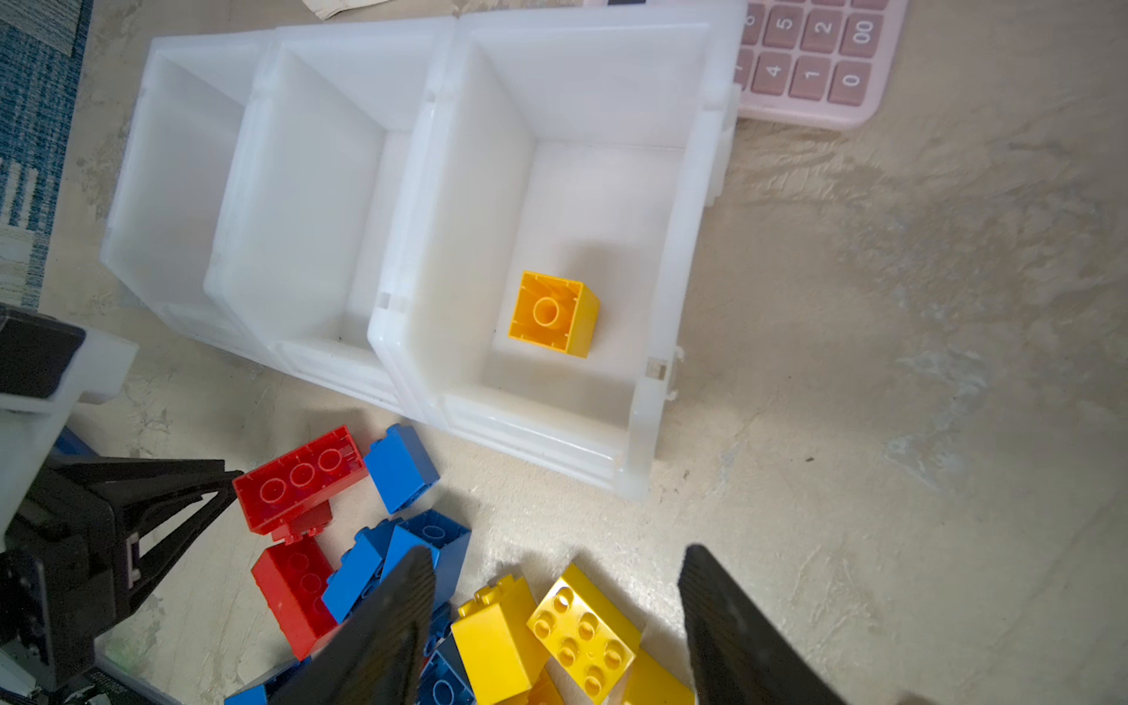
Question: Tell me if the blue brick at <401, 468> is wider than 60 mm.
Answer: no

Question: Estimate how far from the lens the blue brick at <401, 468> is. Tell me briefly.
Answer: Measured from the camera, the blue brick at <401, 468> is 242 mm away.

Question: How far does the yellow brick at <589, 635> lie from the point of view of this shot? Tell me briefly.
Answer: The estimated depth of the yellow brick at <589, 635> from the camera is 194 mm.

